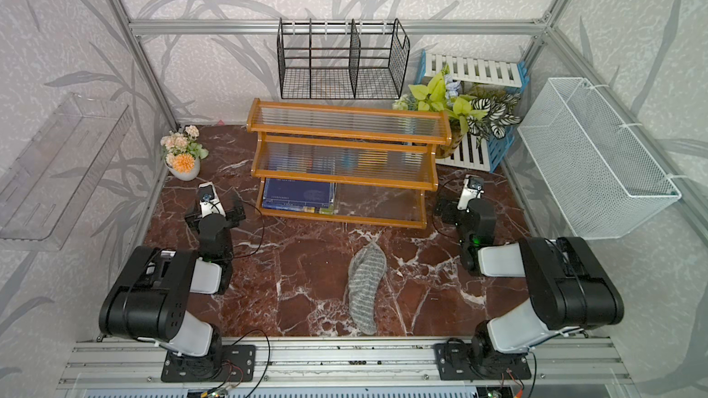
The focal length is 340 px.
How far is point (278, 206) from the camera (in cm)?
99.0
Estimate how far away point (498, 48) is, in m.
1.044
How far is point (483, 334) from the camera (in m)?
0.679
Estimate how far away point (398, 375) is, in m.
0.739
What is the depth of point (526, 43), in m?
1.027
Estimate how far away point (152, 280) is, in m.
0.518
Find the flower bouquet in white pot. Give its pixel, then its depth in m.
(182, 152), 0.999 m
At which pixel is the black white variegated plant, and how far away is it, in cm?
(498, 104), 91.3 cm
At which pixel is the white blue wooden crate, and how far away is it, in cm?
(484, 152), 113.3 cm
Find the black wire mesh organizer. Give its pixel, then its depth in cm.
(333, 59), 107.3 cm
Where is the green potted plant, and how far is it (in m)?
(440, 93), 0.943 m
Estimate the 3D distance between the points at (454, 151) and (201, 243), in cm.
84.4
